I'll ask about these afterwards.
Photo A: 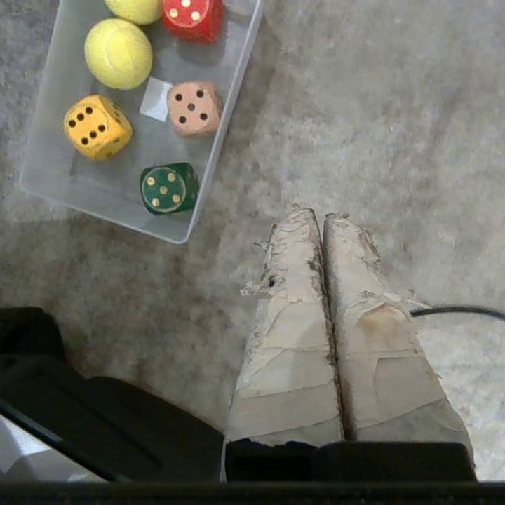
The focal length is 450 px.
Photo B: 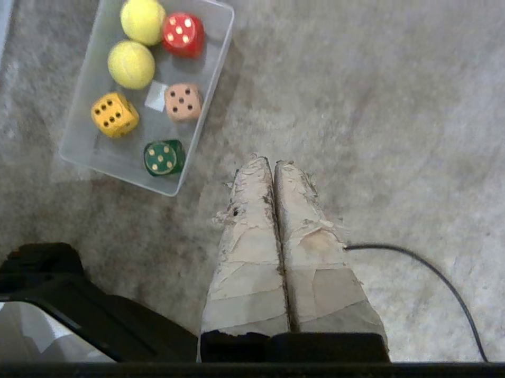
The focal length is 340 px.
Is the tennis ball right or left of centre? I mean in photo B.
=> left
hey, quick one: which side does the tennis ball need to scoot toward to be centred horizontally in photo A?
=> right
